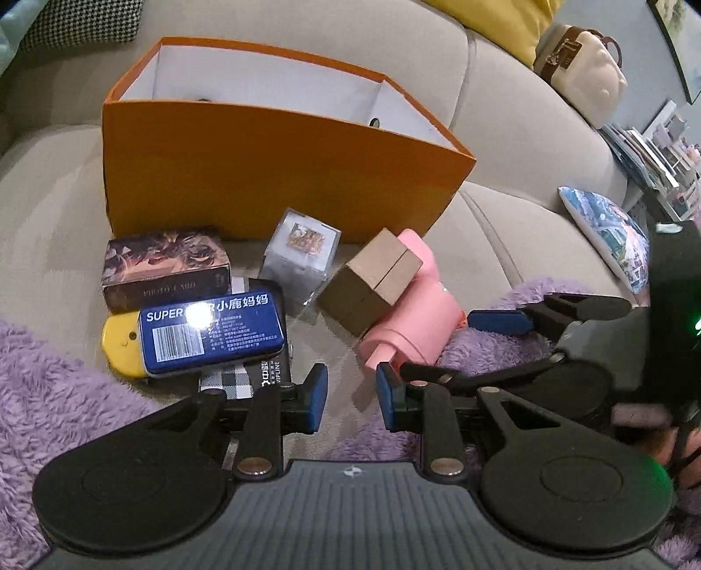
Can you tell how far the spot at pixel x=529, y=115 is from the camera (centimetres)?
It's roughly 54.7 centimetres from the lens.
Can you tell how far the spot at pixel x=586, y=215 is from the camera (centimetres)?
It's roughly 63.7 centimetres from the lens.
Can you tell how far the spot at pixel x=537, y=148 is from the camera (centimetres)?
It's roughly 60.0 centimetres from the lens.
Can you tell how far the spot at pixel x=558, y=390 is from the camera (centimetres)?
It's roughly 12.3 centimetres from the lens.
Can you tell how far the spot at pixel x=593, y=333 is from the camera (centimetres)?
It's roughly 14.1 centimetres from the lens.
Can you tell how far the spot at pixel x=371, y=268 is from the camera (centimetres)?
It's roughly 23.0 centimetres from the lens.
